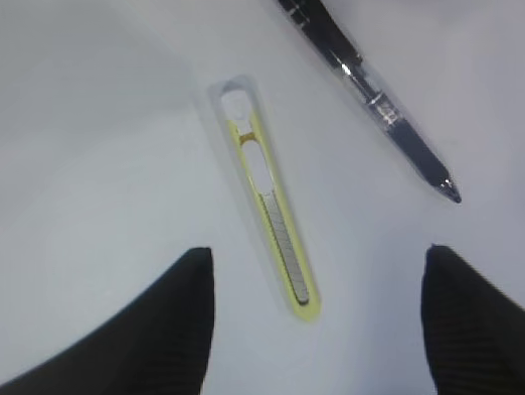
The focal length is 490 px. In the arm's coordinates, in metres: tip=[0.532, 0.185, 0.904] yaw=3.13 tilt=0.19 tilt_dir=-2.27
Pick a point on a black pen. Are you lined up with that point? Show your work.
Black pen: at (300, 1)
Where the gripper would land: (284, 156)
Gap right in the image ≈ 0.007 m
Gap up in the image ≈ 0.074 m
Image right, in the arm's axes = (cos(yaw), sin(yaw)) = (cos(3.13), sin(3.13)) = (-1.000, 0.012)
Image up, in the arm's axes = (-sin(yaw), cos(yaw)) = (-0.012, -1.000)
Move = gap right × image right + gap up × image up = 0.007 × (-1.000, 0.012) + 0.074 × (-0.012, -1.000) = (-0.008, -0.074) m
New position = tip + move = (0.532, 0.185) + (-0.008, -0.074) = (0.524, 0.111) m
Length of the move = √((-0.008)² + (-0.074)²) = 0.074 m
Lined up (within 0.02 m)? 0.074 ≥ 0.02, so no
